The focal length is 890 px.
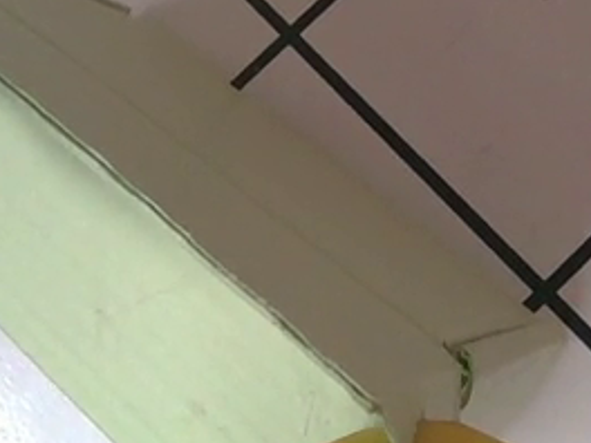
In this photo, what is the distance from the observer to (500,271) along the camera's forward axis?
8.78 inches

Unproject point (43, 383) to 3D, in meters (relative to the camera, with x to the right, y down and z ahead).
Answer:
(-0.067, 0.043, 0.250)

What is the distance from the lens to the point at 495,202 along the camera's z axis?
0.741 feet

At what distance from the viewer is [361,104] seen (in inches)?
9.45

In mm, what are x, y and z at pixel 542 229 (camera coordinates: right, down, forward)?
(63, 2, 222)

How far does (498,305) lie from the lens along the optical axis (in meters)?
0.219

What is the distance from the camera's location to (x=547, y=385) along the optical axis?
21.5 centimetres

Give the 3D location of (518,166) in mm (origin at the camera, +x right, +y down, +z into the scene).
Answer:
(58, -14, 226)

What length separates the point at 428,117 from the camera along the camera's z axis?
0.234 metres

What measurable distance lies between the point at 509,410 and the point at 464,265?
0.037 meters

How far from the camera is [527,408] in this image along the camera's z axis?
215 mm

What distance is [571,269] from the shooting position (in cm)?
21.8

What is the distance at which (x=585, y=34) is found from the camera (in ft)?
0.743
